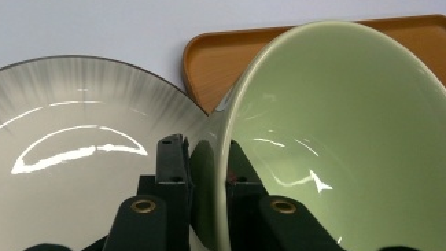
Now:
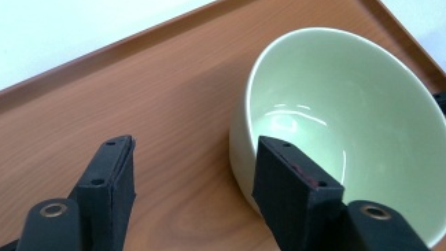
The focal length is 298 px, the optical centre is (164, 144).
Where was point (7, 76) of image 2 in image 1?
[230, 25]
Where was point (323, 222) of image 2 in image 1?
on the gripper
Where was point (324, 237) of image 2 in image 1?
on the gripper
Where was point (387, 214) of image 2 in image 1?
on the gripper
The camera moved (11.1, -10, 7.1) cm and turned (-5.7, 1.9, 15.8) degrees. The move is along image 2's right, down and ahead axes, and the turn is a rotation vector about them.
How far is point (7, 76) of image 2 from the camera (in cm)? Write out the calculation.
Same point in image 1: (230, 25)
Lens distortion: small
With the camera's turn undone = (230, 25) rotated by (5.7, -1.9, -15.8) degrees = (182, -23)
Shift in x = 182 - 7 = 175 px
Pixels from centre = 182 - 164 = 18 px
Depth = (focal length * move right - pixels from centre * move ahead) / shift = (298 * 11.1 - 18 * 7.1) / 175 = (3307.8 - 127.8) / 175 = 3180 / 175 = 18.2 cm
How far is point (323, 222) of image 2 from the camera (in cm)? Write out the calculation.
Same point in image 1: it moves with the camera, so can't triangulate
Depth by eye: about 7.4 cm
